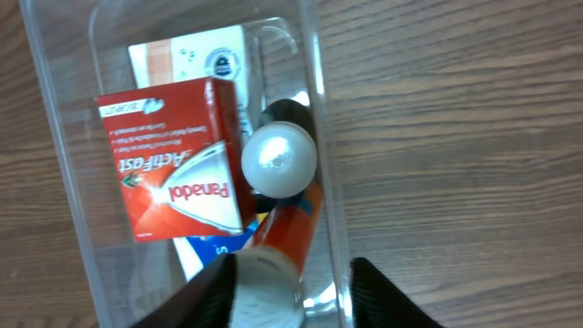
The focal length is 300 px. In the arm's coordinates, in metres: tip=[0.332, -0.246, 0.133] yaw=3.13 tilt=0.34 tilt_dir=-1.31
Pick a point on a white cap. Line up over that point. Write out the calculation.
White cap: pixel (280, 154)
Spot straight below the gripper: (290, 269)
Gap right in the image ≈ -0.006 m
Gap up in the image ≈ 0.036 m
Image right, in the arm's axes = (cos(yaw), sin(yaw)) = (cos(3.13), sin(3.13)) = (-1.000, 0.012)
Image up, in the arm's axes = (-sin(yaw), cos(yaw)) = (-0.012, -1.000)
Move = gap right · image right + gap up · image up = -0.006 · (-1.000, 0.012) + 0.036 · (-0.012, -1.000) = (0.006, -0.036) m
Goal = tip + move = (0.332, -0.246) + (0.006, -0.036) = (0.338, -0.282) m
Length of the move = √(0.006² + (-0.036)²) = 0.036 m
Lined up before the move (within 0.02 m)? 0.036 ≥ 0.02, so no
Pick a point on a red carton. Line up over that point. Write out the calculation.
Red carton: pixel (170, 123)
Spot straight below the gripper: (290, 269)
Gap right in the image ≈ -0.072 m
Gap up in the image ≈ 0.047 m
Image right, in the arm's axes = (cos(yaw), sin(yaw)) = (cos(3.13), sin(3.13)) = (-1.000, 0.012)
Image up, in the arm's axes = (-sin(yaw), cos(yaw)) = (-0.012, -1.000)
Move = gap right · image right + gap up · image up = -0.072 · (-1.000, 0.012) + 0.047 · (-0.012, -1.000) = (0.071, -0.048) m
Goal = tip + move = (0.332, -0.246) + (0.071, -0.048) = (0.403, -0.294) m
Length of the move = √(0.071² + (-0.048)²) = 0.086 m
Lined up before the move (within 0.02 m)? 0.086 ≥ 0.02, so no
